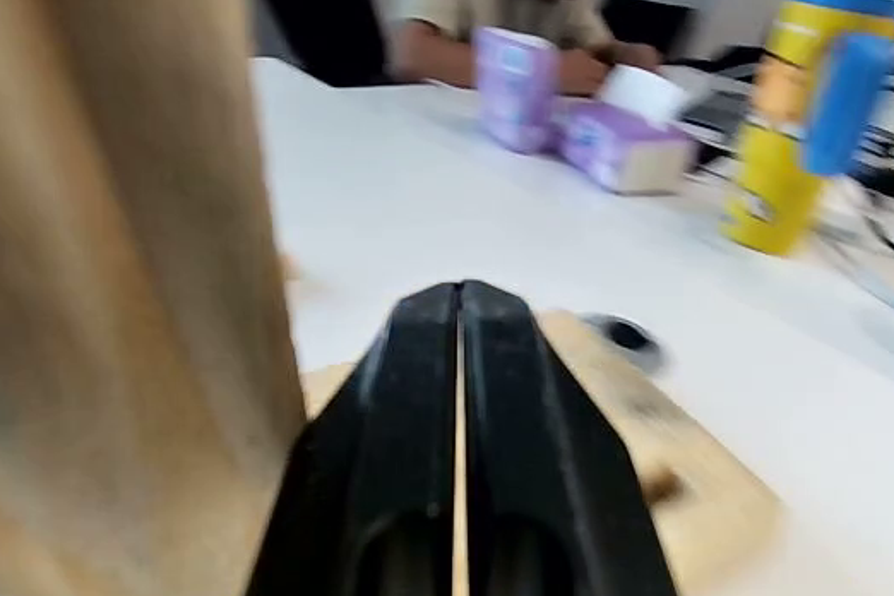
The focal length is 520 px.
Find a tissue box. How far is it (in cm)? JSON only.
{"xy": [632, 156], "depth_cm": 54.6}
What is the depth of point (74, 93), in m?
0.06
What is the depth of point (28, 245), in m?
0.06
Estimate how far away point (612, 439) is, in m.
0.06
